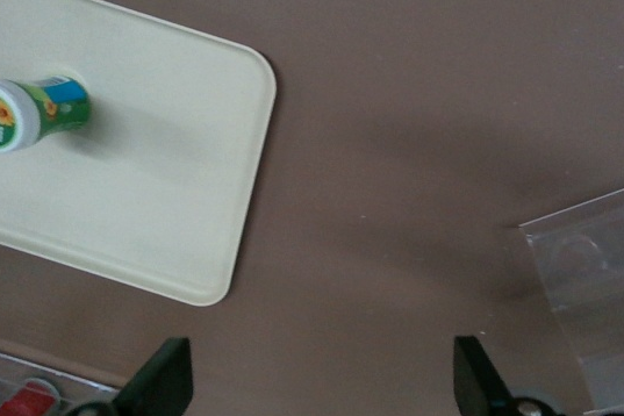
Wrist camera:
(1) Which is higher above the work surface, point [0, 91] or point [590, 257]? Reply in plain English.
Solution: It's point [0, 91].
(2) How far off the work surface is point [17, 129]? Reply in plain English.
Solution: It's 8.3 centimetres up.
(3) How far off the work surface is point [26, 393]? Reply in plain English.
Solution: Its height is 3.3 centimetres.
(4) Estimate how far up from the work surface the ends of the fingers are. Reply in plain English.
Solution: The tips are 26.8 centimetres up.
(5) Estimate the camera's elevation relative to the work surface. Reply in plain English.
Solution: It's 39.6 centimetres up.
